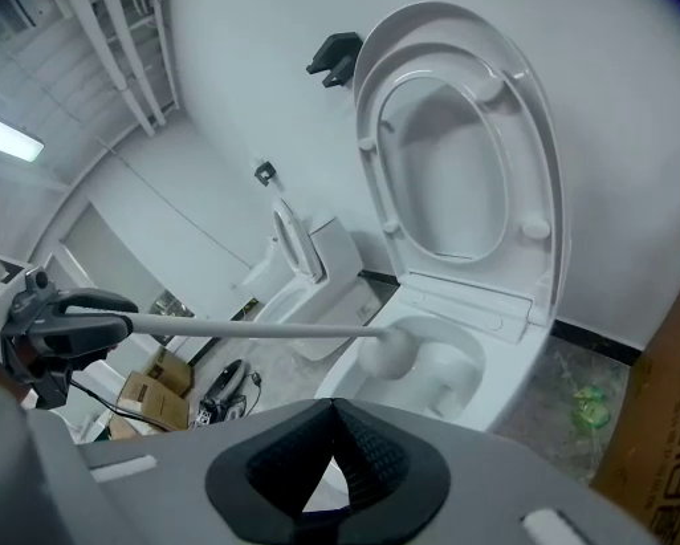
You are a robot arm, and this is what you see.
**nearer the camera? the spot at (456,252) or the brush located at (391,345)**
That's the brush located at (391,345).

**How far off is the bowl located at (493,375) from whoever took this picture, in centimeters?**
26.3 cm from the camera.

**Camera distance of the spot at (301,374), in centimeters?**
It's 110.4 cm away.

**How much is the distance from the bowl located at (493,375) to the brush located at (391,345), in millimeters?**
About 190 mm.

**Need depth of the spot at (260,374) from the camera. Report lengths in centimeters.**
It's 130.5 cm away.

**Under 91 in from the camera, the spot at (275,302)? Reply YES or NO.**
YES

